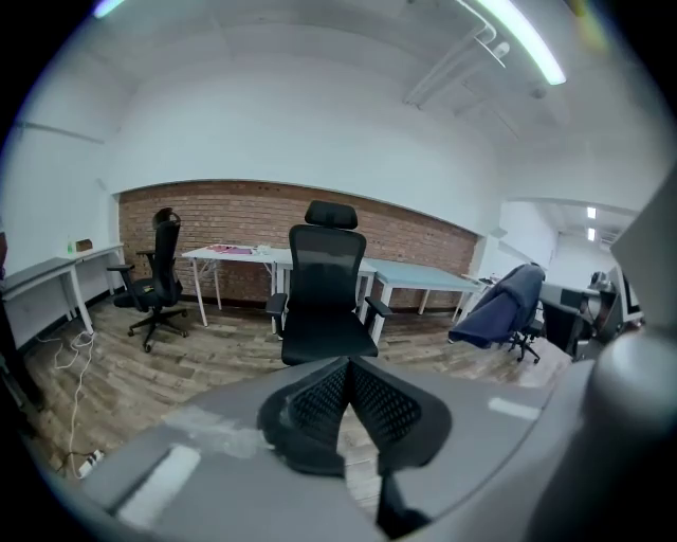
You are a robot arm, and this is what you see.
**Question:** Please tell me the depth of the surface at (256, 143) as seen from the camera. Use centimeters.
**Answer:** I'd estimate 113.8 cm.

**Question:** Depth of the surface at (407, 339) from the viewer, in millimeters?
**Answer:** The camera is 1680 mm from the surface at (407, 339).

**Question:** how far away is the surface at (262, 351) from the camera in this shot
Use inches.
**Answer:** I'd say 46.6 in.

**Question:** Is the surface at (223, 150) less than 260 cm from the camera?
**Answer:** Yes.

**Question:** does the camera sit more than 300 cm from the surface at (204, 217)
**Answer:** No.

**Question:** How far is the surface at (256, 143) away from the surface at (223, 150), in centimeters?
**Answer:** roughly 34.1 cm

